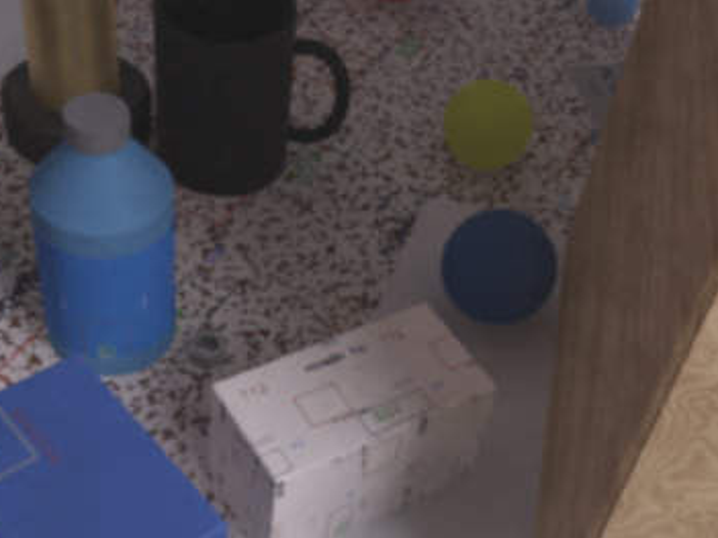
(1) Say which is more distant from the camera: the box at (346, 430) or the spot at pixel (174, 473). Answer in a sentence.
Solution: The box at (346, 430) is more distant.
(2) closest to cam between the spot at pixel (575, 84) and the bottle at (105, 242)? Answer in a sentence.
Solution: The nearer one is the bottle at (105, 242).
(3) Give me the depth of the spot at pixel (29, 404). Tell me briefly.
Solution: Looks like 41.8 cm.
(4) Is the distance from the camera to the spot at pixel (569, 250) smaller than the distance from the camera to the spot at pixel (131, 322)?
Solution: Nope.
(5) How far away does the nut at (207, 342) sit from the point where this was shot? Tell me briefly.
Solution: Approximately 65.1 cm.
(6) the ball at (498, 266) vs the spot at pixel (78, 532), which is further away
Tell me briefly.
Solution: The ball at (498, 266).
